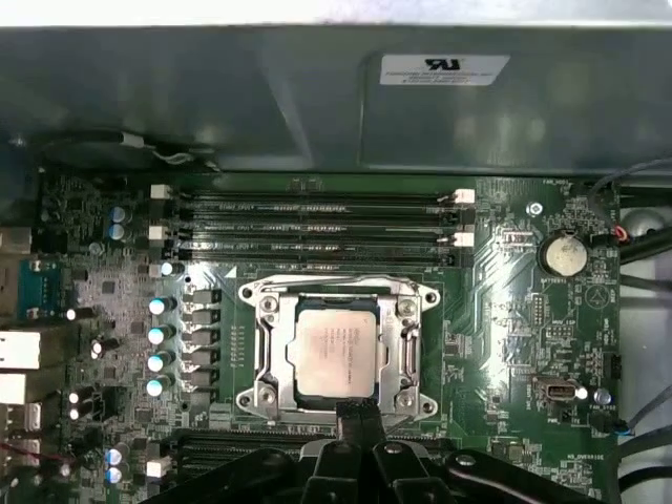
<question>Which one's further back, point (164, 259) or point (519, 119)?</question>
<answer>Point (164, 259) is deeper.</answer>
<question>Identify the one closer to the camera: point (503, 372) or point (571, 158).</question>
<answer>Point (571, 158) is nearer.</answer>
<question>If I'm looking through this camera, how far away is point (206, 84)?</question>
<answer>Looks like 4.7 inches.</answer>
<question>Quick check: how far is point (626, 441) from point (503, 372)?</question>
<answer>About 2.3 inches apart.</answer>
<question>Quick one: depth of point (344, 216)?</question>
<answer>8.4 inches.</answer>
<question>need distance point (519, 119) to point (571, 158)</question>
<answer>Close to 2.5 inches.</answer>
